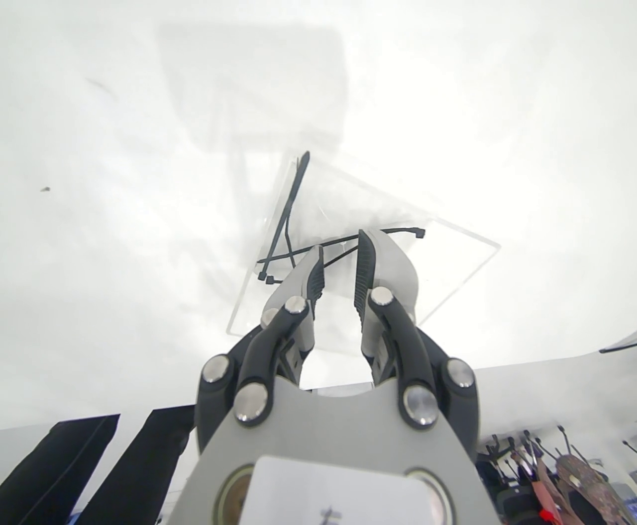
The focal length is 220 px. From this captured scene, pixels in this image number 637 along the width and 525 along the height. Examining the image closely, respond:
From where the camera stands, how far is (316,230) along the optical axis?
12.7 cm

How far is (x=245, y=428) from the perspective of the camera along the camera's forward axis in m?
0.054

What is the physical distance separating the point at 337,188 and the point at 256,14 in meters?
0.069

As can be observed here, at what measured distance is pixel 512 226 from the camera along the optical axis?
0.457 ft

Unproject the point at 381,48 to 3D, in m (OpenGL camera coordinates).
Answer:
(0.017, 0.076, -0.085)

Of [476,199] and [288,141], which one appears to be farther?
[476,199]

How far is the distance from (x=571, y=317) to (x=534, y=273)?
0.297ft

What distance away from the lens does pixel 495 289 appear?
172mm

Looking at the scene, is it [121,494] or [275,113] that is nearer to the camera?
[275,113]

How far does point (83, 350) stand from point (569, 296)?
0.386 m

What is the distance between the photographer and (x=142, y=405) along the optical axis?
219 millimetres

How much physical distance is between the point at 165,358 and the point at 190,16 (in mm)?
219

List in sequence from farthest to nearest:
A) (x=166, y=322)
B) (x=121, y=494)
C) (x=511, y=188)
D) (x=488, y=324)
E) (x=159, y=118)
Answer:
1. (x=121, y=494)
2. (x=488, y=324)
3. (x=166, y=322)
4. (x=511, y=188)
5. (x=159, y=118)

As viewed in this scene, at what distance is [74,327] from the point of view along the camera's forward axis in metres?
0.152

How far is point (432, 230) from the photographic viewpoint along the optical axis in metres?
0.135

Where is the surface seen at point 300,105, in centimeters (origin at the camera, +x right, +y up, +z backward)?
(-1.6, 5.9, -9.3)

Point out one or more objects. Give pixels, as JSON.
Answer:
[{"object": "clear sheet", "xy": [448, 262]}]

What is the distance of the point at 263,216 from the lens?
119 millimetres
